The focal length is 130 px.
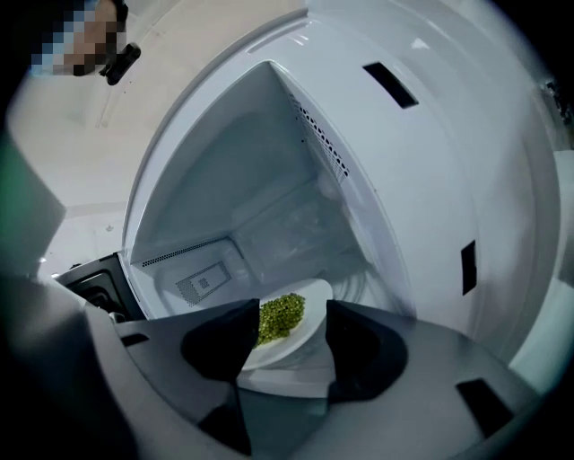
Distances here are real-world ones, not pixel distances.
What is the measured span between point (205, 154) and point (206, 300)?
286 millimetres

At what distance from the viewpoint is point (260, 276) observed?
37.7 cm

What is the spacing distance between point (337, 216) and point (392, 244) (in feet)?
0.847

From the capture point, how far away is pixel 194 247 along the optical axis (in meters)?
0.251

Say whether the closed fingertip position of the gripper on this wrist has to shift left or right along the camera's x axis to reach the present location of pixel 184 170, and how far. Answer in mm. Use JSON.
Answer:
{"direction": "left", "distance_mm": 66}

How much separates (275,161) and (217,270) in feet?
0.962

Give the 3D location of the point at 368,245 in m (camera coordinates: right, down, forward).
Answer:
(0.063, 0.011, 0.100)

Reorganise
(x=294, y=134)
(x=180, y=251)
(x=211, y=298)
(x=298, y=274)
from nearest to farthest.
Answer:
(x=294, y=134) → (x=180, y=251) → (x=211, y=298) → (x=298, y=274)

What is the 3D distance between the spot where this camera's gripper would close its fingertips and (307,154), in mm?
160

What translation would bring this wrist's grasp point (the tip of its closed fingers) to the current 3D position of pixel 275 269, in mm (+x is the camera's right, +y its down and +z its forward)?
(-30, 48, 259)

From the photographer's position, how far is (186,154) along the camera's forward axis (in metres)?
0.065

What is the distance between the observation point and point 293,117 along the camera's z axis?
0.264ft

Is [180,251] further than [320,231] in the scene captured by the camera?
No

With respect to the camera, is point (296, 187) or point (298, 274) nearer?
point (296, 187)

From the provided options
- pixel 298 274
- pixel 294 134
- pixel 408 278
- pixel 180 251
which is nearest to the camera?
pixel 408 278

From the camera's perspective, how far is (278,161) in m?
0.143

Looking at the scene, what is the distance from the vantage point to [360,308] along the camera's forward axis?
71mm

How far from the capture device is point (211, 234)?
272mm

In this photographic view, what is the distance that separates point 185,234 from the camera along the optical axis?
0.188m

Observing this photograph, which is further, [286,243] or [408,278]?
[286,243]

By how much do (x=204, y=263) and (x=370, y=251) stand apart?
32.3cm

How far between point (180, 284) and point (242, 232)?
201 mm

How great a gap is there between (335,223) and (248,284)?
27.7 cm

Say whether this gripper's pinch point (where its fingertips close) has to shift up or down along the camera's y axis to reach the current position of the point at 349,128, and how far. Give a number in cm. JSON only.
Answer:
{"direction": "up", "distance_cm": 8.8}

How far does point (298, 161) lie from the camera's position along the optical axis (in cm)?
16.6

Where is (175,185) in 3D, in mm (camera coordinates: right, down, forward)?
(-87, -36, 82)

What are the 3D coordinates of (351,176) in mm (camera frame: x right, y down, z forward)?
(28, -25, 55)
